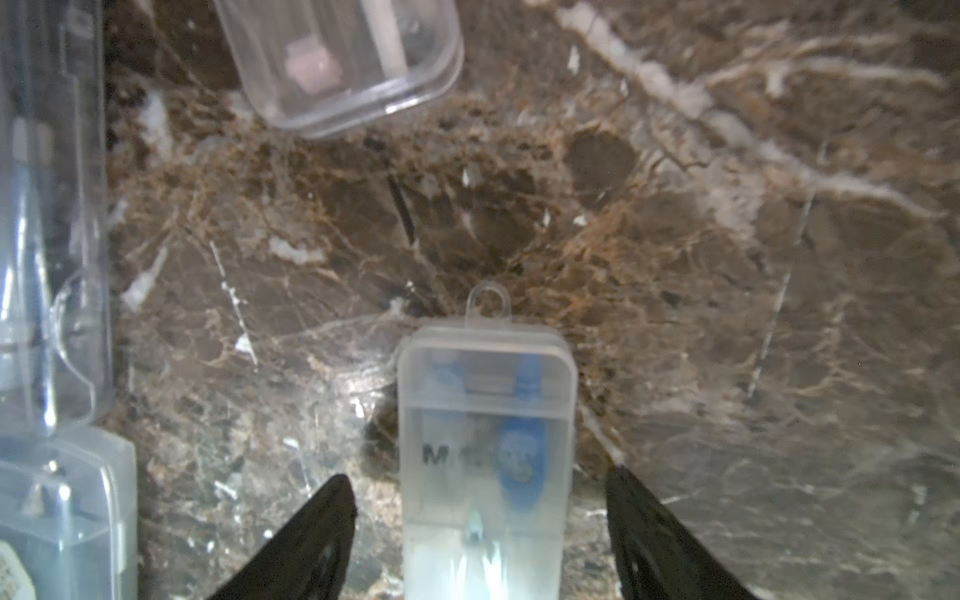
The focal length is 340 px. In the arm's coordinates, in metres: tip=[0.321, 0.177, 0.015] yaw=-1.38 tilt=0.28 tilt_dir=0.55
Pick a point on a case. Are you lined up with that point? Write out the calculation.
Case: at (481, 559)
Going straight down, the gripper lands at: (480, 489)
Error right in the image: about 0.001 m
Error up in the image: about -0.011 m
Image right, in the arm's axes = (cos(yaw), sin(yaw)) = (cos(-1.38), sin(-1.38)) = (0.190, -0.982)
Image up, in the arm's axes = (-sin(yaw), cos(yaw)) = (0.982, 0.190)
Move = error right * image right + error up * image up = 0.001 * (0.190, -0.982) + (-0.011) * (0.982, 0.190) = (-0.011, -0.003) m
Target = tip + move = (0.321, 0.177) + (-0.011, -0.003) = (0.310, 0.174) m
Distance to move = sqrt((-0.011)^2 + (-0.003)^2) = 0.011 m
Lined up (within 0.02 m)? 0.011 < 0.02, so yes
